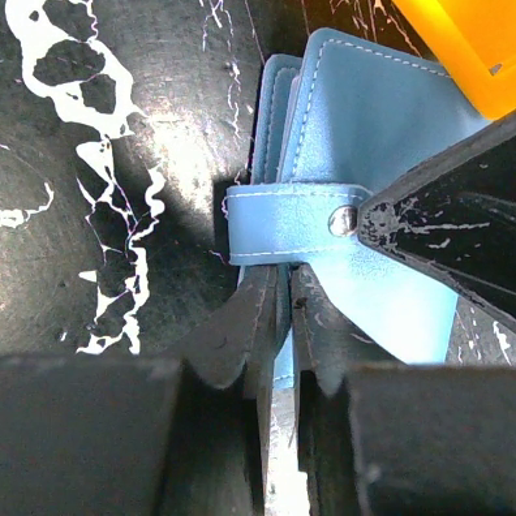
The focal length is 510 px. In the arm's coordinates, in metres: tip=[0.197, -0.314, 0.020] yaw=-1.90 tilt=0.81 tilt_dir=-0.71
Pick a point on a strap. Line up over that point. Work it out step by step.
Strap: at (279, 222)
Going straight down, the gripper lands at: (281, 273)
Gap right in the picture ≈ -0.005 m
Gap up in the picture ≈ 0.016 m
Picture right, in the arm's axes = (cos(yaw), sin(yaw)) = (cos(-1.90), sin(-1.90)) = (-0.323, -0.946)
Picture up, in the arm's axes = (-sin(yaw), cos(yaw)) = (0.946, -0.323)
Move = gap right × picture right + gap up × picture up = -0.005 × (-0.323, -0.946) + 0.016 × (0.946, -0.323) = (0.017, 0.000) m
New position = tip + move = (0.197, -0.314) + (0.017, 0.000) = (0.214, -0.314) m
Length of the move = √(0.017² + 0.000²) = 0.017 m
Lined up before moving (within 0.02 m)? 0.017 < 0.02, so yes
